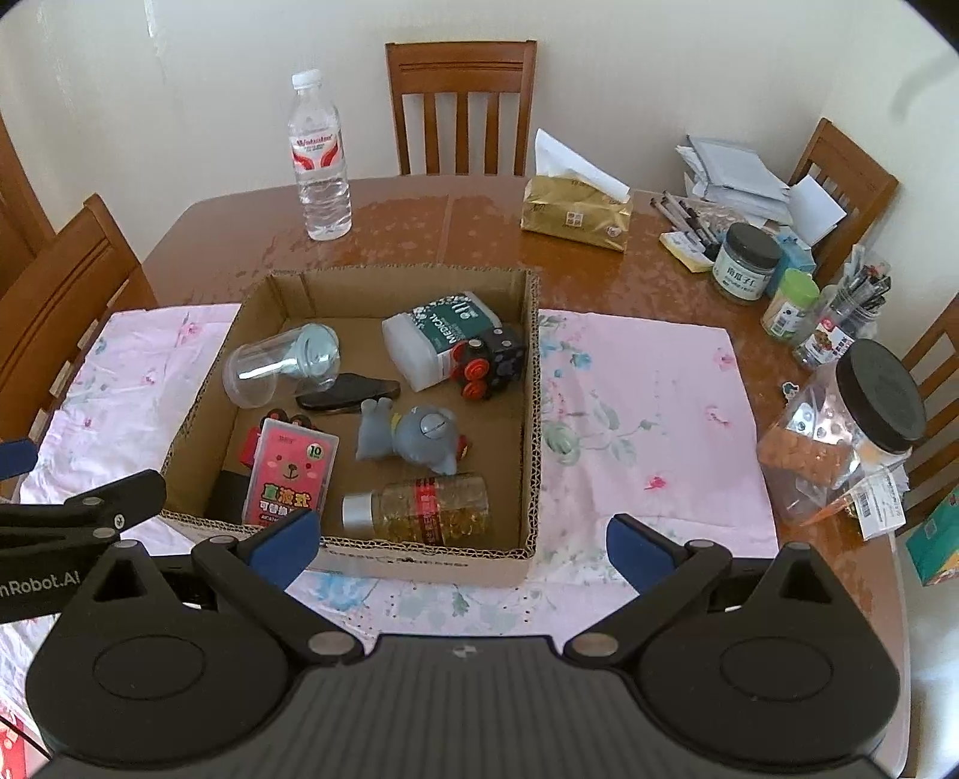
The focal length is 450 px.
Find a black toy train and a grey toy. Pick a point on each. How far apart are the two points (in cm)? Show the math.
Black toy train: pixel (487, 361), depth ≈ 32.8 cm
Grey toy: pixel (424, 436), depth ≈ 28.4 cm
Offset across the image ≈ 6.8 cm
Depth offset = 32.8 - 28.4 = 4.4 cm
Straight-line distance = sqrt(offset across the image^2 + depth offset^2) = sqrt(6.8^2 + 4.4^2) = 8.1 cm
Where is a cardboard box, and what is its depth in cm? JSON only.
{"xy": [351, 301], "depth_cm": 40.6}
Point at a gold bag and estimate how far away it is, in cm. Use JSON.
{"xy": [570, 209], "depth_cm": 47.5}
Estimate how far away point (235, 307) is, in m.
0.446
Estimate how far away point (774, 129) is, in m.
0.918
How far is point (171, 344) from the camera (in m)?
0.426
